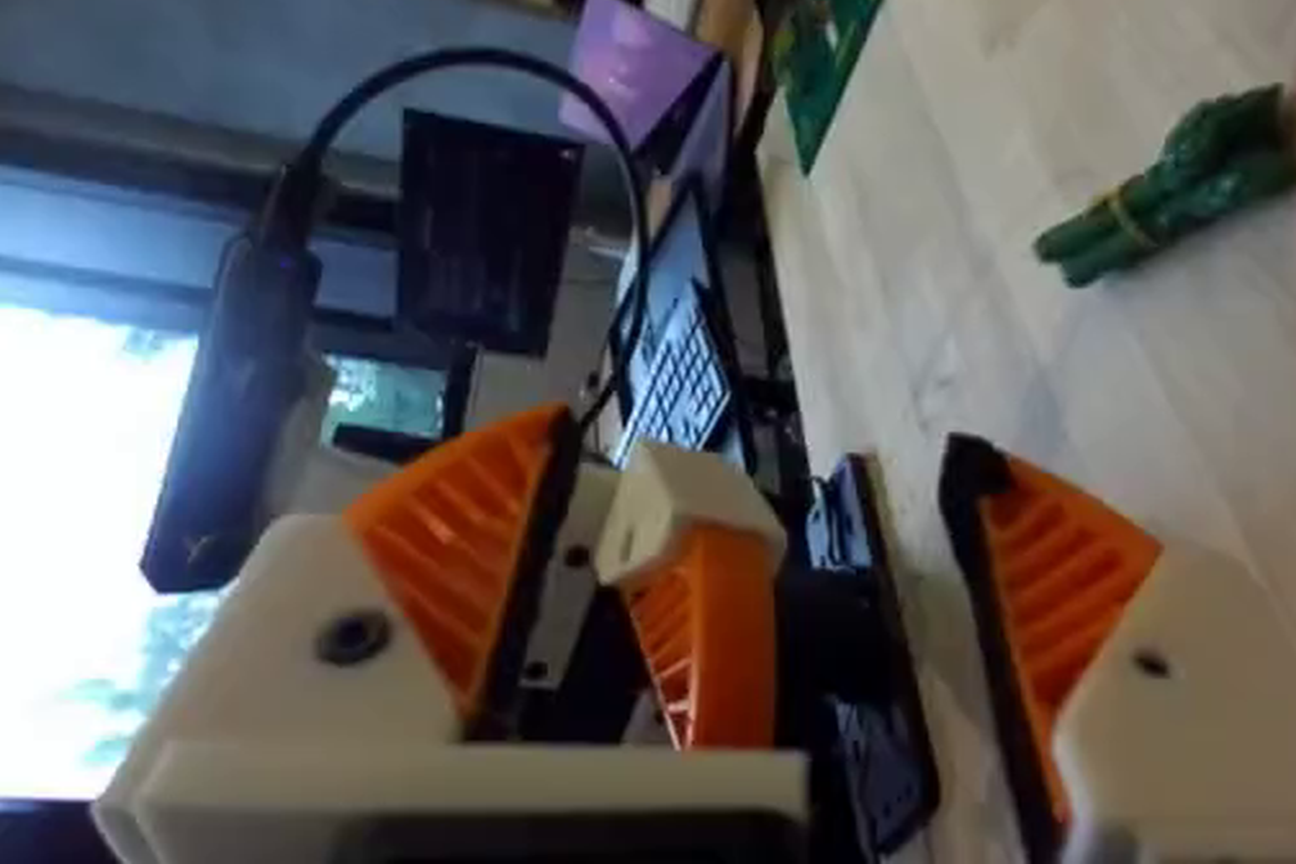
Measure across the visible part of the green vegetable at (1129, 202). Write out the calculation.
Physical size ≈ 9.0 cm
Opposite edges: (1035, 249), (1287, 125)
Size in pixels = √((1287 - 1035)² + (249 - 125)²) = 281 px
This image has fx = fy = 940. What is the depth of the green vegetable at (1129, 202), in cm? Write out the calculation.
Depth = focal length × physical size / size in pixels = 940 × 9.0 / 281 = 30.1 cm
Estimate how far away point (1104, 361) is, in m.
0.344
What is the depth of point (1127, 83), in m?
0.356
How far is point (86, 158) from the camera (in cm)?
287.8
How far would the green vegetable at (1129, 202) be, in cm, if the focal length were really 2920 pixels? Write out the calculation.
Depth = focal length × physical size / size in pixels = 2920 × 9.0 / 281 = 93.5 cm
